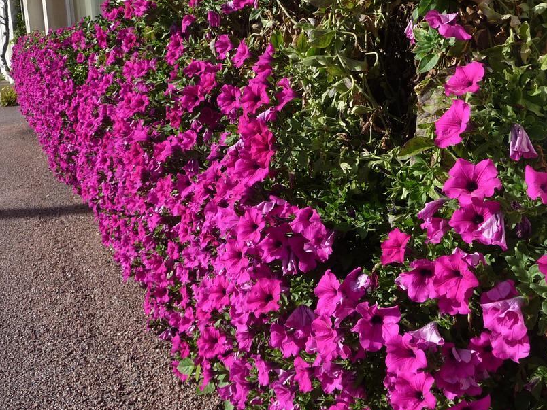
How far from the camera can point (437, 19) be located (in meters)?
1.57

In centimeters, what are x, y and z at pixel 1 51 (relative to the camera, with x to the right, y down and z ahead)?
(-1128, -642, 2681)

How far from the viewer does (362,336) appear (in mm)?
1526

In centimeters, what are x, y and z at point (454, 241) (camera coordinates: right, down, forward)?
(44, 9, 151)

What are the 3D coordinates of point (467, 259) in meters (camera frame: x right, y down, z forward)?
(0.44, 0.12, 1.41)

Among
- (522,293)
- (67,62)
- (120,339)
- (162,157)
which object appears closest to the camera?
(522,293)

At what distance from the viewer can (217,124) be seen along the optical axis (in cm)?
256

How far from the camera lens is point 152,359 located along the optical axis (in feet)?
10.7

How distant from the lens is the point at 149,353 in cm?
332

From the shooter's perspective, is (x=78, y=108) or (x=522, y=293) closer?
(x=522, y=293)

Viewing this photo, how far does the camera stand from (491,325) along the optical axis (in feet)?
4.45

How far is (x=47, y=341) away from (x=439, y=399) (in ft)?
8.41

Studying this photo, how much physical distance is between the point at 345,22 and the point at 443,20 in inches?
15.2

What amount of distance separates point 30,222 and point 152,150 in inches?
119

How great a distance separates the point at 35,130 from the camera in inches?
386

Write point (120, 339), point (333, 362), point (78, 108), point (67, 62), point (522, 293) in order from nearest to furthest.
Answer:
point (522, 293)
point (333, 362)
point (120, 339)
point (78, 108)
point (67, 62)

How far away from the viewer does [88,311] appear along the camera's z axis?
151 inches

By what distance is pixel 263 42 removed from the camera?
101 inches

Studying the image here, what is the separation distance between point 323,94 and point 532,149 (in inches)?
28.7

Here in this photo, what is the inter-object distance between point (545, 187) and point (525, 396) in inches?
21.3

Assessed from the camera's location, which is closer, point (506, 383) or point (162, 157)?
point (506, 383)

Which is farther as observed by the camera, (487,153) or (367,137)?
(367,137)

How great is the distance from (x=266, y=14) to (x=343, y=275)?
3.95 feet
